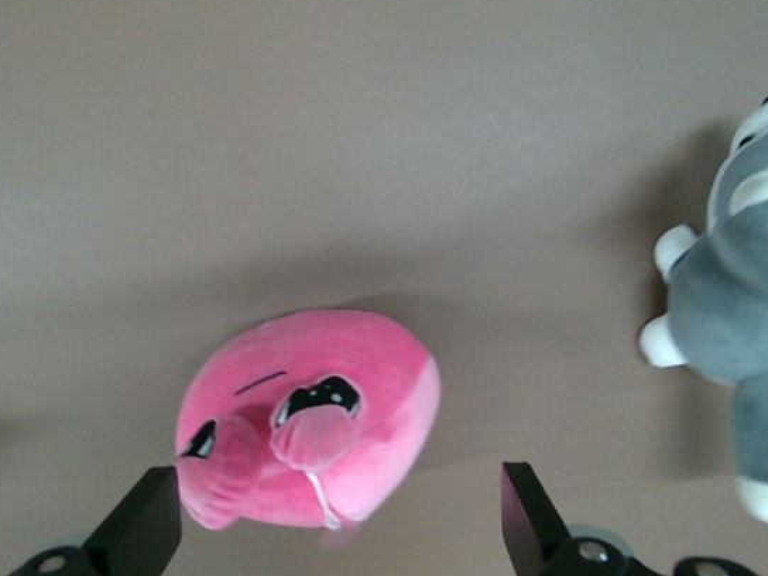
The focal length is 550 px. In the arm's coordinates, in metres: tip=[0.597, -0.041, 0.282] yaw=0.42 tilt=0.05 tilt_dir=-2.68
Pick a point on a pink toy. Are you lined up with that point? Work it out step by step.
Pink toy: pixel (304, 414)
Where the gripper would land: (375, 324)
Gap right in the image ≈ -0.031 m
Gap up in the image ≈ -0.023 m
Image right, in the arm's axes = (cos(yaw), sin(yaw)) = (cos(0.42), sin(0.42)) = (0.913, 0.408)
Image up, in the arm's axes = (-sin(yaw), cos(yaw)) = (-0.408, 0.913)
Move = gap right × image right + gap up × image up = -0.031 × (0.913, 0.408) + (-0.023) × (-0.408, 0.913) = (-0.019, -0.034) m
Target = tip + move = (0.597, -0.041) + (-0.019, -0.034) = (0.578, -0.075) m
Length of the move = √((-0.019)² + (-0.034)²) = 0.039 m
Lined up (within 0.02 m)? 0.039 ≥ 0.02, so no
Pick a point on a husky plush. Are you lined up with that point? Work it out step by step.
Husky plush: pixel (764, 315)
Where the gripper would land: (375, 324)
Gap right in the image ≈ 0.249 m
Gap up in the image ≈ 0.008 m
Image right, in the arm's axes = (cos(yaw), sin(yaw)) = (cos(0.42), sin(0.42)) = (0.913, 0.408)
Image up, in the arm's axes = (-sin(yaw), cos(yaw)) = (-0.408, 0.913)
Move = gap right × image right + gap up × image up = 0.249 × (0.913, 0.408) + 0.008 × (-0.408, 0.913) = (0.224, 0.109) m
Target = tip + move = (0.597, -0.041) + (0.224, 0.109) = (0.821, 0.068) m
Length of the move = √(0.224² + 0.109²) = 0.249 m
Lined up (within 0.02 m)? 0.249 ≥ 0.02, so no
